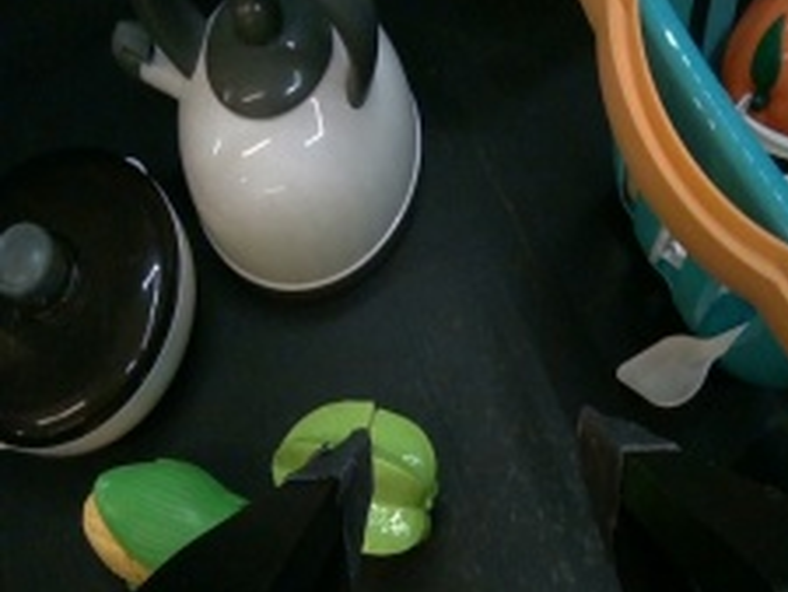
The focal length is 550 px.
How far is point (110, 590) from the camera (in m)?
0.26
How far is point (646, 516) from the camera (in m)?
0.11
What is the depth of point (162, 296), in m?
0.25
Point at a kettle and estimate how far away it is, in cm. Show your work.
Position in the image: (299, 124)
Opposite edges: (180, 135), (383, 32)
Size in the image = √((383 - 180)² + (135 - 32)²) = 228 px
True size ≈ 10.4 cm
Depth = focal length · true size / size in the image = 550 · 10.4 / 228 = 25.1 cm
